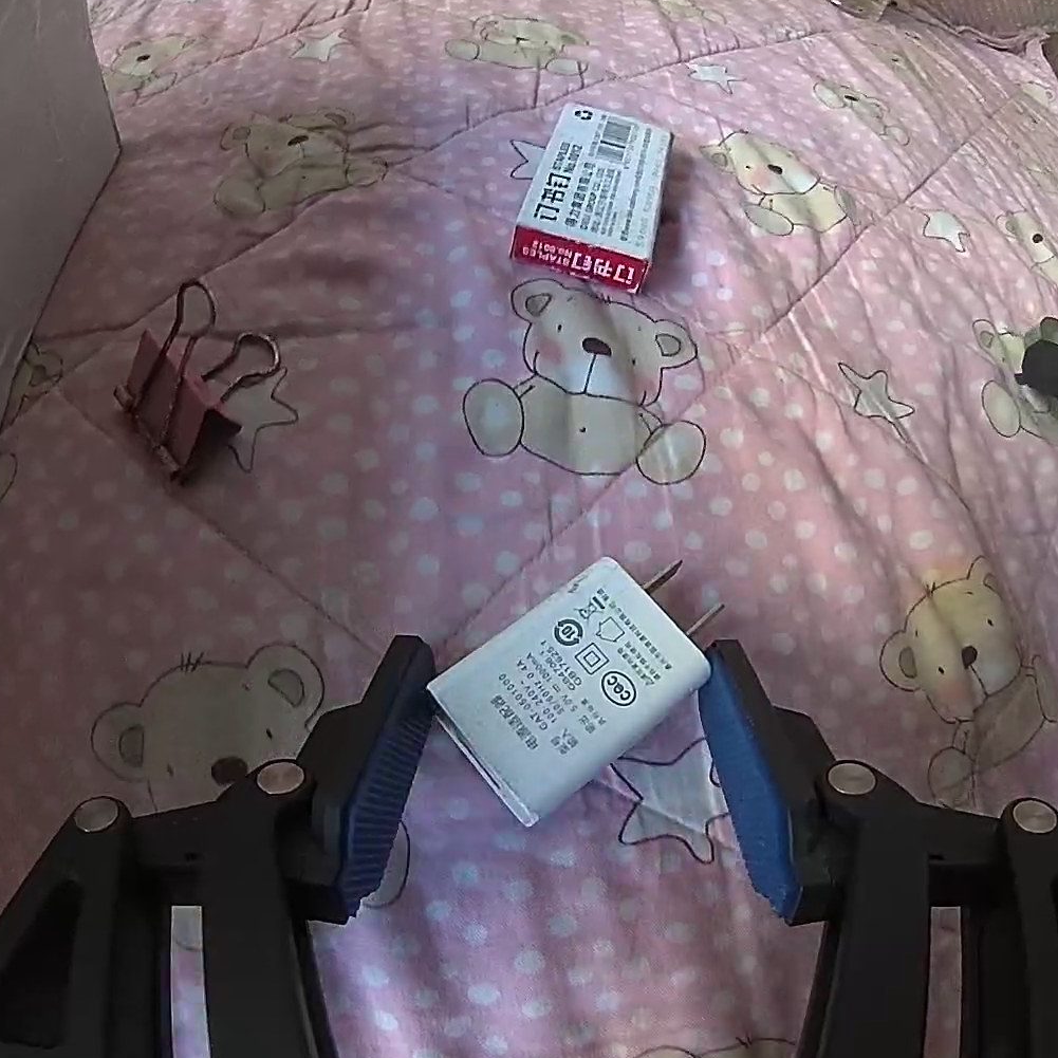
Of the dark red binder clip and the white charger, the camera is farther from the dark red binder clip.
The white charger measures 30 mm across.
